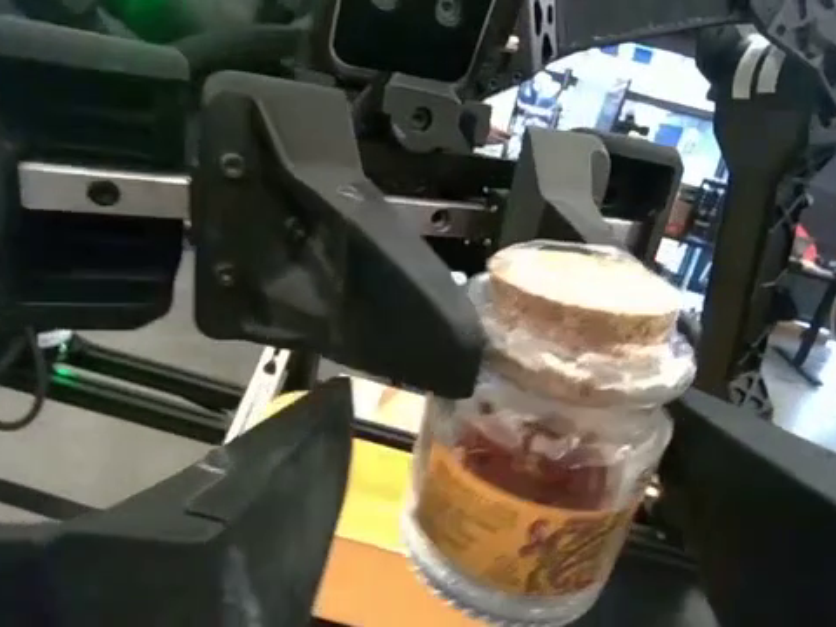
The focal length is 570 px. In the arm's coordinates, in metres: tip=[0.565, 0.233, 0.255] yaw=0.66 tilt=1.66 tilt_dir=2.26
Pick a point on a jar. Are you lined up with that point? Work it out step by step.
Jar: pixel (558, 434)
Going straight down, the gripper lands at: (514, 406)
Error right in the image ≈ 0.002 m
Error up in the image ≈ -0.029 m
Image right, in the arm's axes = (cos(yaw), sin(yaw)) = (cos(0.66), sin(0.66)) = (0.790, 0.613)
Image up, in the arm's axes = (-sin(yaw), cos(yaw)) = (-0.613, 0.790)
Move = error right × image right + error up × image up = 0.002 × (0.790, 0.613) + (-0.029) × (-0.613, 0.790) = (0.019, -0.022) m
Target = tip + move = (0.565, 0.233) + (0.019, -0.022) = (0.584, 0.211) m
Length of the move = √(0.019² + (-0.022)²) = 0.029 m
Lined up (within 0.02 m)? 0.029 ≥ 0.02, so no
